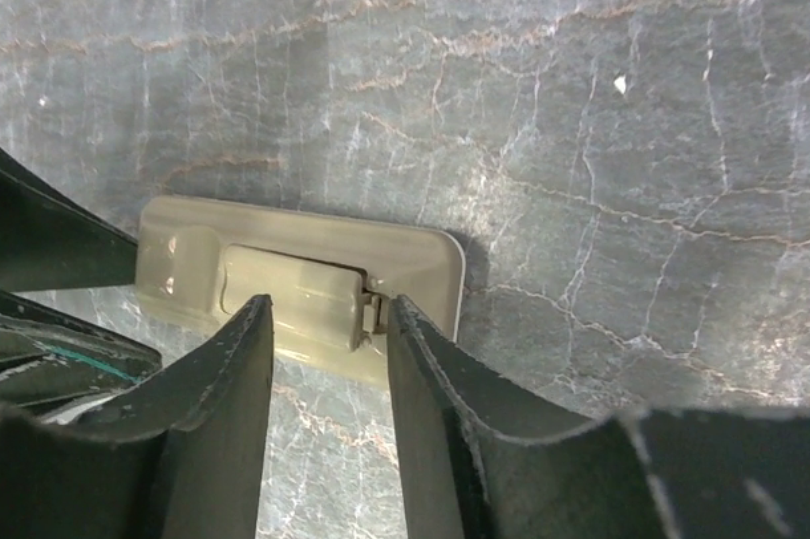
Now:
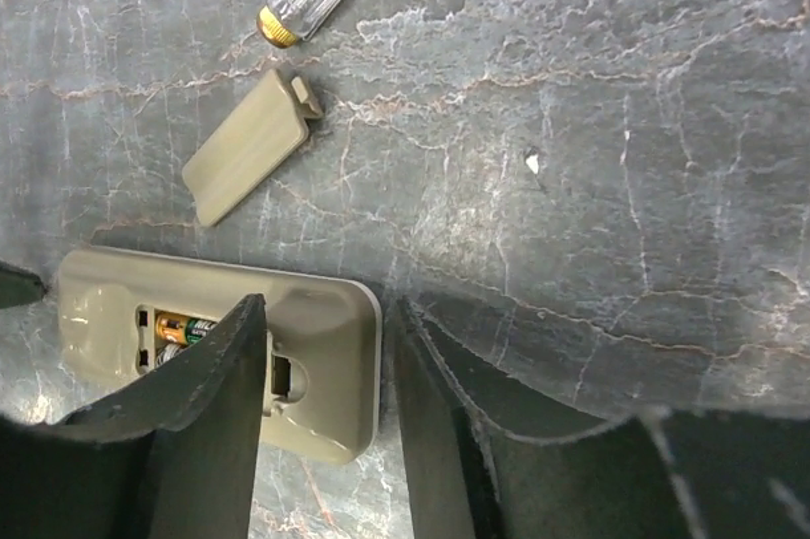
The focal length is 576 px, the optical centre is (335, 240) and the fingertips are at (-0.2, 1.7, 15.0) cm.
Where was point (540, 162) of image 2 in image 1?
[628, 83]
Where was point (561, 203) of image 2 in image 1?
[646, 118]
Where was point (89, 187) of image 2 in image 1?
[168, 132]
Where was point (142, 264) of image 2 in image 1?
[231, 209]
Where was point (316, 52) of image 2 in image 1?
out of view
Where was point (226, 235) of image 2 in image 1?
[312, 167]
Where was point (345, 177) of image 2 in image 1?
[437, 106]
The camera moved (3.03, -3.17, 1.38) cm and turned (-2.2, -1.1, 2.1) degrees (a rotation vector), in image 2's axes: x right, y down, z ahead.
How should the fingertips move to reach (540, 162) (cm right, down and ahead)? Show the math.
Match in image 1: (628, 83)
Lens distortion: small
With the camera's turn undone = (628, 83) rotated by (2.2, 1.1, -2.1) degrees = (639, 46)
Disparity in y = 46 - 162 = -116 px
Pixels from centre = 46 - 240 = -194 px
Depth = (focal length * move down - pixels from centre * move ahead) / disparity = (576 * (-3.17) - (-194) * 1.38) / (-116) = (-1825.92 - (-267.72)) / (-116) = -1558.2 / (-116) = 13.4 cm
Right of the camera = (x - centre x) * depth / focal length = (540 - 335) * 13.4 / 576 = 4.8 cm
Down from the camera = (y - centre y) * depth / focal length = (162 - 240) * 13.4 / 576 = -1.8 cm
Offset = (right, down, depth) - fingertips = (4.8, -1.8, 13.4) - (-0.2, 1.7, 15.0) = (5.0, -3.5, -1.6) cm
Would closing now pinch that exact spot? no
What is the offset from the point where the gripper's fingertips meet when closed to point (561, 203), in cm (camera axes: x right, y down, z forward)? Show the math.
Match in image 1: (646, 118)
Lens distortion: small
With the camera's turn undone = (646, 118) rotated by (2.2, 1.1, -2.1) degrees = (658, 81)
Disparity in y = 81 - 203 = -122 px
Pixels from centre = 81 - 240 = -159 px
Depth = (focal length * move down - pixels from centre * move ahead) / disparity = (576 * (-3.17) - (-159) * 1.38) / (-122) = (-1825.92 - (-219.42)) / (-122) = -1606.5 / (-122) = 13.2 cm
Right of the camera = (x - centre x) * depth / focal length = (561 - 335) * 13.2 / 576 = 5.2 cm
Down from the camera = (y - centre y) * depth / focal length = (203 - 240) * 13.2 / 576 = -0.8 cm
Offset = (right, down, depth) - fingertips = (5.2, -0.8, 13.2) - (-0.2, 1.7, 15.0) = (5.4, -2.5, -1.8) cm
Would closing now pinch that exact spot? no
